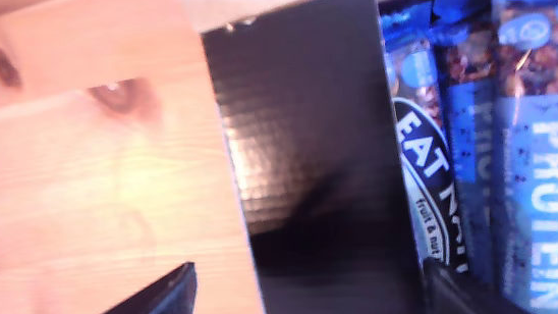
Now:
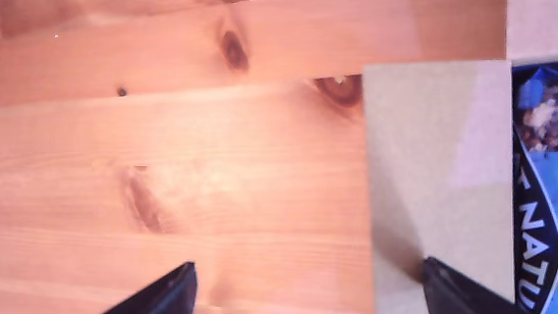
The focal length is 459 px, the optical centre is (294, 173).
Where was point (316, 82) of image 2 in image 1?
[90, 91]
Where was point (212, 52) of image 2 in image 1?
out of view
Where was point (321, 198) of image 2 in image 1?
[118, 212]
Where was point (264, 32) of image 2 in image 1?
[30, 45]
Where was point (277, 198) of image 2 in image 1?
[76, 218]
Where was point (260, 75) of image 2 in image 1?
[34, 91]
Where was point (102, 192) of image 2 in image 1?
out of view
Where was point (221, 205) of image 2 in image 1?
[22, 234]
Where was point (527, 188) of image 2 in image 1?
moved
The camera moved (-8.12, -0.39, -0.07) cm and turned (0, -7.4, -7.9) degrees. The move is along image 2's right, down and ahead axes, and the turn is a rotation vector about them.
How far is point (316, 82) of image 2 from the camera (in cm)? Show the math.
Match in image 1: (90, 91)
Lens distortion: small
Corrected for the turn = (90, 91) rotated by (0, 7.4, 7.9) degrees = (170, 73)
Shift in x = 170 - 316 = -146 px
Pixels from centre = 170 - 294 = -124 px
Depth = (focal length * move right - pixels from centre * move ahead) / shift = (459 * (-8.12) - (-124) * (-0.07)) / (-146) = (-3727.08 - 8.68) / (-146) = -3735.76 / (-146) = 25.6 cm
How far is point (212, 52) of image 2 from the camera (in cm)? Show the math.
Match in image 1: out of view, so can't triangulate
Depth: about 28.3 cm
